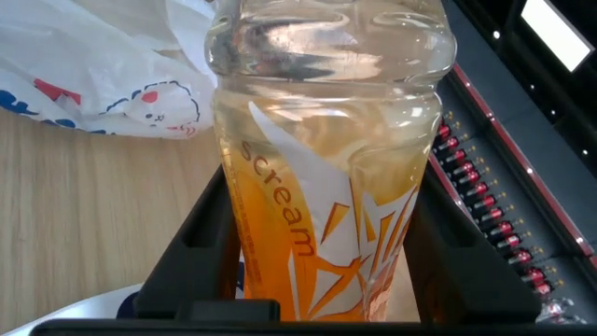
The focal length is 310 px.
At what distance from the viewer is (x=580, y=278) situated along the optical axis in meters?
1.64

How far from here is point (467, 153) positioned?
179.9 cm

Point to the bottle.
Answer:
(326, 187)

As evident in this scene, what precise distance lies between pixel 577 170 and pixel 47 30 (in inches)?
100.94

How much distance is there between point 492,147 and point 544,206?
0.43 meters

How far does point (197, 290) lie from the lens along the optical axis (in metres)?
0.07

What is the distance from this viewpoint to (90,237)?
16.6 cm

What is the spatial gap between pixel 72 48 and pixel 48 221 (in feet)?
0.28

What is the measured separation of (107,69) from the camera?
152 mm

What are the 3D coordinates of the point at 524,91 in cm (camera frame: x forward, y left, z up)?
(218.3, -163.3, 55.5)

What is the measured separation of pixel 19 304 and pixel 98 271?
3.6 cm

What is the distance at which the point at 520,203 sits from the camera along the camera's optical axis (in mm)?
1763

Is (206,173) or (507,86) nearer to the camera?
(206,173)

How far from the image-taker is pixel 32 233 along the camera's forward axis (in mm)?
143

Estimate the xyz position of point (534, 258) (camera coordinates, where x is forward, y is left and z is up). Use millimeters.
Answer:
(1623, -1263, -480)

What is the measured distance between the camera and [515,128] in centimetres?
201.9

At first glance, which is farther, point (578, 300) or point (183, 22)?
point (578, 300)

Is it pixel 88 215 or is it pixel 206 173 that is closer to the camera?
pixel 88 215
